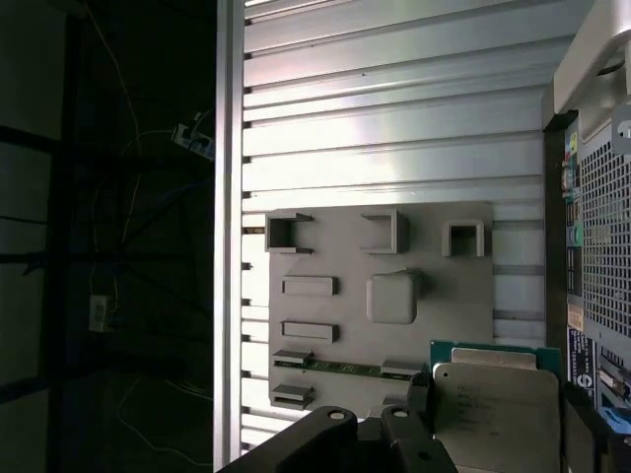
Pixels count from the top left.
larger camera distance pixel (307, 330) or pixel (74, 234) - Pixel (74, 234).
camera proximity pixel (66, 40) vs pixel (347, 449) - Pixel (347, 449).
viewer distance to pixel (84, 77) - 1.75 m.
